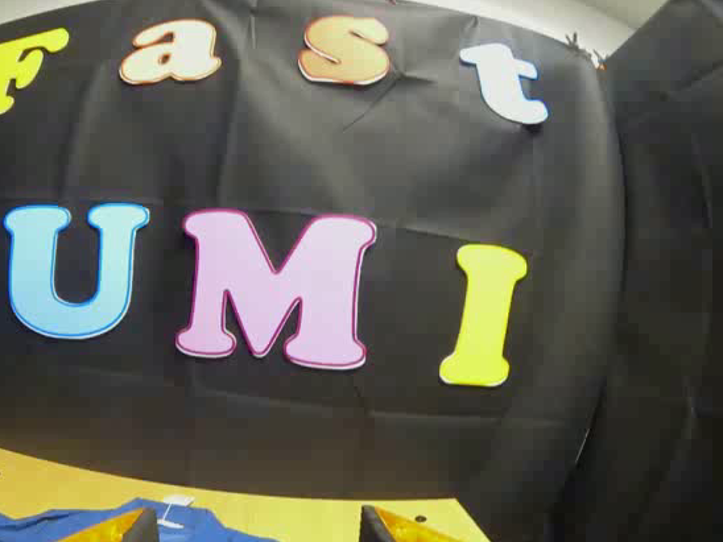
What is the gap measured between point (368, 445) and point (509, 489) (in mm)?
399

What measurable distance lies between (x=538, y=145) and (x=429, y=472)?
874 millimetres

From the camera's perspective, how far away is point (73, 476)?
615 millimetres

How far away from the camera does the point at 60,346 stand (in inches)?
27.36

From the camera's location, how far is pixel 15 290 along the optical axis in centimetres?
67.6

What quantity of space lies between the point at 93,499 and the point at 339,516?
1.577 ft

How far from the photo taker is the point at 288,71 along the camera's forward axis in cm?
84.5

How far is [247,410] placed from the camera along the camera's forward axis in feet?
2.48

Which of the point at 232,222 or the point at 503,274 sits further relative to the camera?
the point at 503,274

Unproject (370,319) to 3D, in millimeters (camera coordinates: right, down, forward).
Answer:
(18, 104, 803)

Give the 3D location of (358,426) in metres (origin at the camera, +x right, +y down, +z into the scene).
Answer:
(0.004, 0.346, 0.790)

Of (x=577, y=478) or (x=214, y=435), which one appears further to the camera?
(x=577, y=478)

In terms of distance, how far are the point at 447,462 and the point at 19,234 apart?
1.10 metres

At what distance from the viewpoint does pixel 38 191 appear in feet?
2.32

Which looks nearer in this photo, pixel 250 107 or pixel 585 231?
pixel 250 107

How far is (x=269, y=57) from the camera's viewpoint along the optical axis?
0.84 meters

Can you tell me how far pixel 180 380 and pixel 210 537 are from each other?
0.36 m

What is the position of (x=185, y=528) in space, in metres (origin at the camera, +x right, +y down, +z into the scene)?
(-0.265, 0.471, 0.520)

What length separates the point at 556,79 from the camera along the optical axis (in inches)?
37.04

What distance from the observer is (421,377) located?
2.676ft

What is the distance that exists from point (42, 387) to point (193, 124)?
72.4cm
